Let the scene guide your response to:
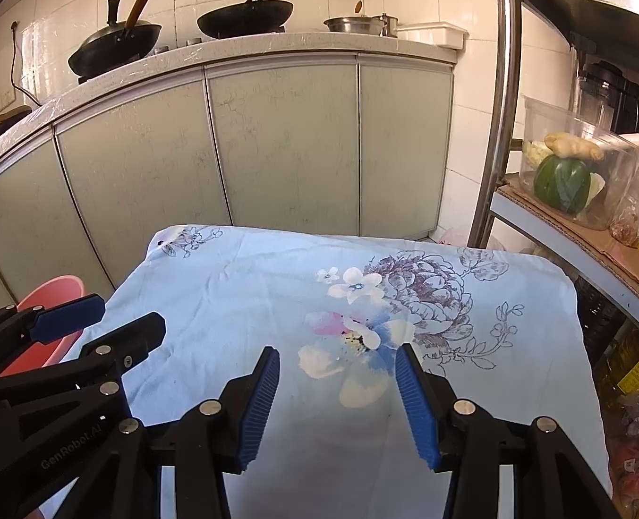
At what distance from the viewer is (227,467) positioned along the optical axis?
0.194 feet

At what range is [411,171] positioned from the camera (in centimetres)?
92.0

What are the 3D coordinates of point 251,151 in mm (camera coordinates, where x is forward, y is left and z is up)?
(677, 172, 268)

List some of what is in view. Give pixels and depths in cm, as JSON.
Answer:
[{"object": "printed flowers", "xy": [364, 334], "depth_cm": 23.6}]

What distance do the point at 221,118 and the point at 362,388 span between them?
643 millimetres

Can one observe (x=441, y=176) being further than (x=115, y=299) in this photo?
Yes

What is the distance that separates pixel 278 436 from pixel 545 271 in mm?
303

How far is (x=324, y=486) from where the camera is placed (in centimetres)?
13.9

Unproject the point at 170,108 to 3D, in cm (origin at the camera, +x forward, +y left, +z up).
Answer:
(53.2, 34.0, 34.3)

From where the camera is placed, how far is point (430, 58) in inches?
27.57

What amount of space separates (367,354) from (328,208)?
26.91 inches

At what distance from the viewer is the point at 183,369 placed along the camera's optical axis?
0.702 feet

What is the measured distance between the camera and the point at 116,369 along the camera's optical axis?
3.40 inches

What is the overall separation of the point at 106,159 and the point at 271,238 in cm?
52.3

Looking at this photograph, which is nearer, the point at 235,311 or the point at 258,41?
the point at 235,311

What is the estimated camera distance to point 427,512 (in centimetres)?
11.5

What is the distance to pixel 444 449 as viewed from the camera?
59mm

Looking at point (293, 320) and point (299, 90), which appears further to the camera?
point (299, 90)
